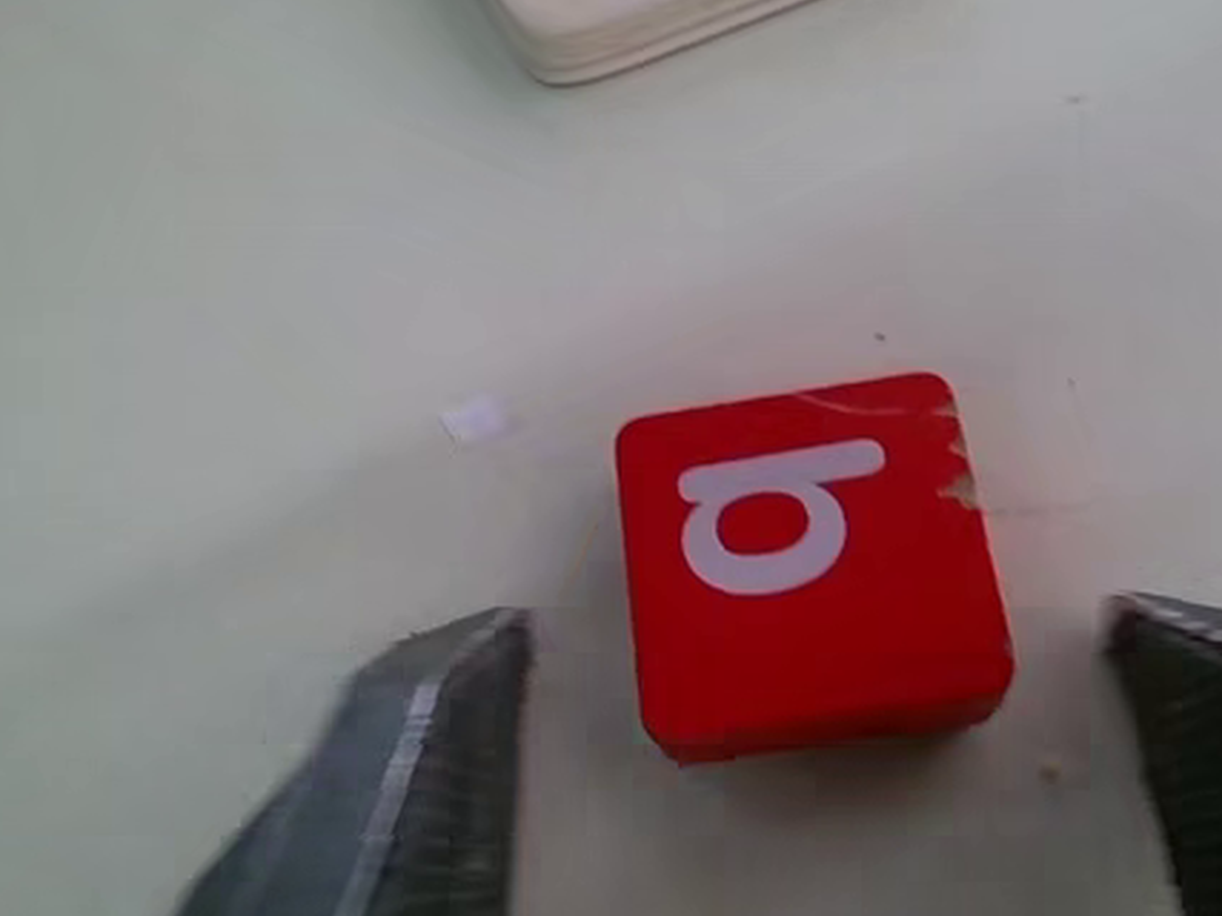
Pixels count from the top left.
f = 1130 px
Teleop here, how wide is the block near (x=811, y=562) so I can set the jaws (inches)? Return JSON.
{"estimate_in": 1.2}
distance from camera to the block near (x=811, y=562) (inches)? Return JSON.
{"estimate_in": 3.9}
